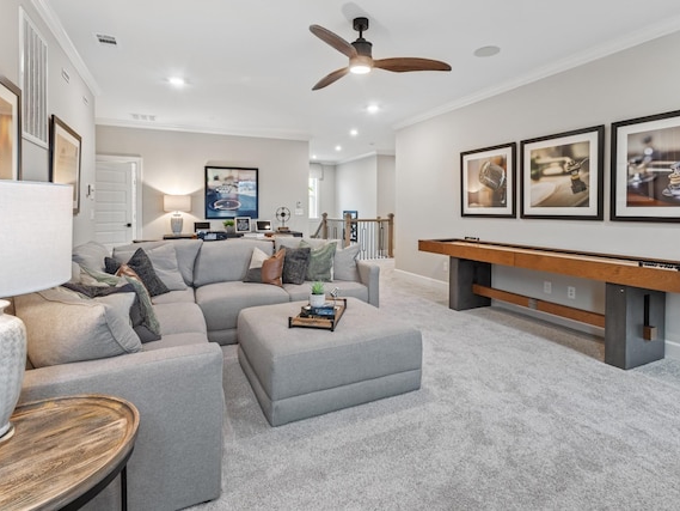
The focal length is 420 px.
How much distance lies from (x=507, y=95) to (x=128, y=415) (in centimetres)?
476

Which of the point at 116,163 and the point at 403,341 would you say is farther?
the point at 116,163

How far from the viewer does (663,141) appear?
10.3 ft

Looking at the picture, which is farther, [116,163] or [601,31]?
[116,163]

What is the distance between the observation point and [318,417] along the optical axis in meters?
2.31

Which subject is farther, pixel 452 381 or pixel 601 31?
pixel 601 31

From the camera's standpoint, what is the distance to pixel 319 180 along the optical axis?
12001mm

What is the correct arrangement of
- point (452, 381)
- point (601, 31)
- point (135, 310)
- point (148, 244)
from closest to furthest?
point (135, 310), point (452, 381), point (601, 31), point (148, 244)

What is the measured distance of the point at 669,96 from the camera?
3.12m

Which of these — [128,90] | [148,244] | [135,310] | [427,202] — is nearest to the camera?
[135,310]

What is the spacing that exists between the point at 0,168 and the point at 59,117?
1703 mm

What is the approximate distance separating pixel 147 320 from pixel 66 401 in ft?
3.30

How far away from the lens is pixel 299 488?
1735mm

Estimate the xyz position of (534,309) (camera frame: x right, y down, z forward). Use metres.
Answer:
(1.92, 0.53, 4.05)

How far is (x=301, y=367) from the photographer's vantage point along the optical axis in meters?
2.21

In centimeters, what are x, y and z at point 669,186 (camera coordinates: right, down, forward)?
(254, -53, 313)

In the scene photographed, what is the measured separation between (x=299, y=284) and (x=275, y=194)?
3932 millimetres

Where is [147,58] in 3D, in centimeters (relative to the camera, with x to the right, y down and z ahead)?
(-183, -188, 407)

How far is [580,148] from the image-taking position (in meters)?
3.81

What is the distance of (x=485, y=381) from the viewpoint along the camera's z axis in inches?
109

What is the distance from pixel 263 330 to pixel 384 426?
89 centimetres

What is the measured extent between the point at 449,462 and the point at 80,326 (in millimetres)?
1627

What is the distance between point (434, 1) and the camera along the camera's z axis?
2885 mm
